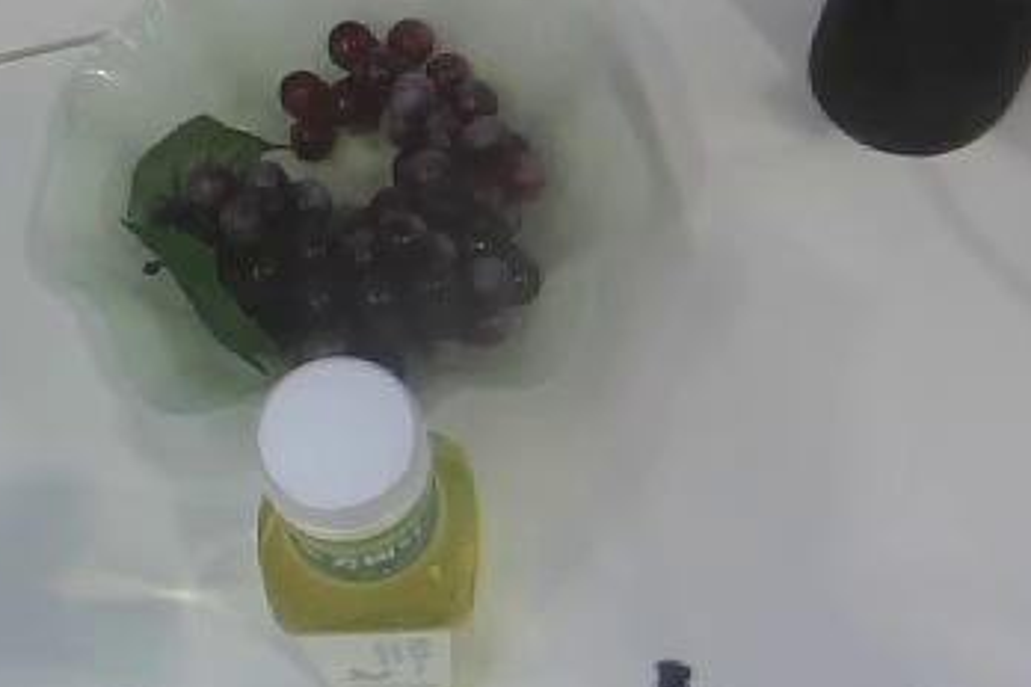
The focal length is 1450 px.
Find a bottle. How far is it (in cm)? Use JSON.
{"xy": [368, 513], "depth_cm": 33.3}
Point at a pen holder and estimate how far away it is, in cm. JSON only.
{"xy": [922, 54], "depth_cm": 51.9}
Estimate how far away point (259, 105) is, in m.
0.59
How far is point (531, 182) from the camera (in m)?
0.53
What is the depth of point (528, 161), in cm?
53.3
